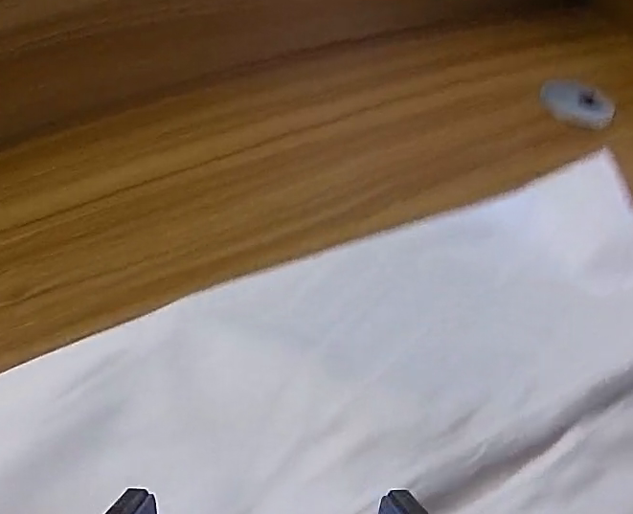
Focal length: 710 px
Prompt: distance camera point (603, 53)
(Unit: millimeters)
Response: 574

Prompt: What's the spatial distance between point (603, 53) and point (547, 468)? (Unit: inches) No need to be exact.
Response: 17

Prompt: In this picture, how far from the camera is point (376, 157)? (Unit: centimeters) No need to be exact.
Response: 44

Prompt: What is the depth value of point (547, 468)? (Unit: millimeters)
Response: 269

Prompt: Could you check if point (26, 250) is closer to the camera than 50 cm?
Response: Yes.

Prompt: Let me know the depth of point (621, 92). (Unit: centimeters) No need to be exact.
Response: 52

